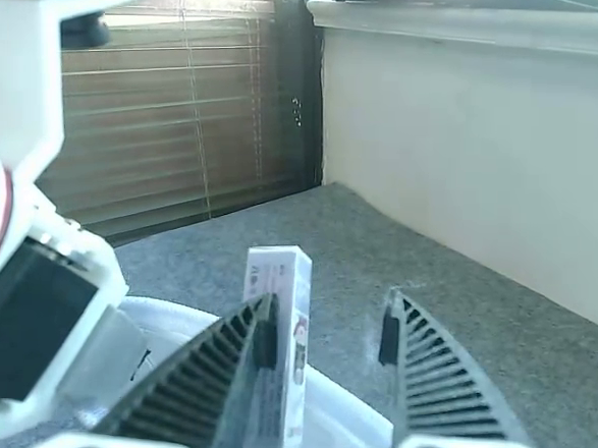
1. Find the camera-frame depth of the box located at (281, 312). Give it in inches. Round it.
About 5 in.
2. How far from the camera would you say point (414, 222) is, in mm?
Depth: 578 mm.
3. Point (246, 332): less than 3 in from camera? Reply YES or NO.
NO.
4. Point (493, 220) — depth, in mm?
480 mm from the camera.
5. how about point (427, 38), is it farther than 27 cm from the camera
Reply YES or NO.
YES.
